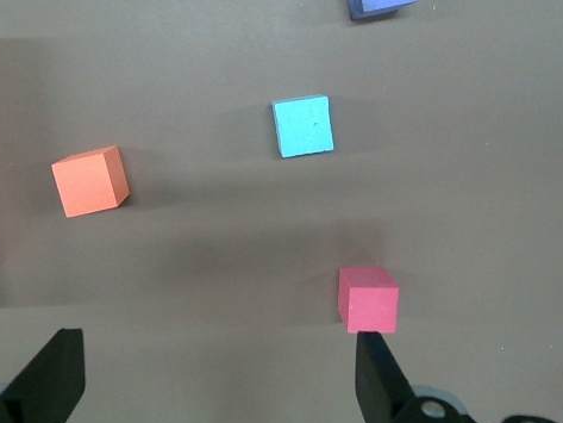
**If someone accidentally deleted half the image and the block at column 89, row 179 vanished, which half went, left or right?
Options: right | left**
left

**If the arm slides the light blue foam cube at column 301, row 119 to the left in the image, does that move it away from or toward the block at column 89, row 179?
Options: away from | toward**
toward

